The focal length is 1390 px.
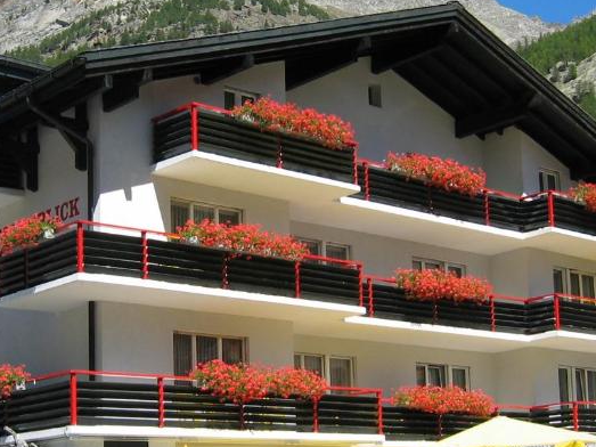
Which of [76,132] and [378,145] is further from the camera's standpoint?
[378,145]

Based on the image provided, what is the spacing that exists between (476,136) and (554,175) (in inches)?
109

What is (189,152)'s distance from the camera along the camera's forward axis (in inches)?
1091

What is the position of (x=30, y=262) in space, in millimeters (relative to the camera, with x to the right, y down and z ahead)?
(-5293, 776, 27321)

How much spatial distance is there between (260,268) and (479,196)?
330 inches

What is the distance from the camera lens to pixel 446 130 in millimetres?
37036

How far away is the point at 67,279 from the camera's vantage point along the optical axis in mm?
26150

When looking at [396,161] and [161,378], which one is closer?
[161,378]

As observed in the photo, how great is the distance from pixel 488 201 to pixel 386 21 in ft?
19.5

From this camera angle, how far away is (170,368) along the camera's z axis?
2860 centimetres

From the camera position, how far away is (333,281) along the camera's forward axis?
3042 cm

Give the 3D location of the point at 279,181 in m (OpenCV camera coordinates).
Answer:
(-0.39, -0.89, 29.79)

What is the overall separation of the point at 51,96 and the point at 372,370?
1097 centimetres

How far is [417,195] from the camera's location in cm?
3358

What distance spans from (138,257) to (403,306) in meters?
8.28

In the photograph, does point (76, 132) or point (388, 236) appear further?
point (388, 236)

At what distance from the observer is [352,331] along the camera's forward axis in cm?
3282

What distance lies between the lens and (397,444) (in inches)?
1253

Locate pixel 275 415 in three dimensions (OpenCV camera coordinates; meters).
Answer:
(-0.47, 3.99, 28.77)

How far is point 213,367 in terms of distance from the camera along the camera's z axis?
27794 mm

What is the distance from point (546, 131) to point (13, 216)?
15172 mm
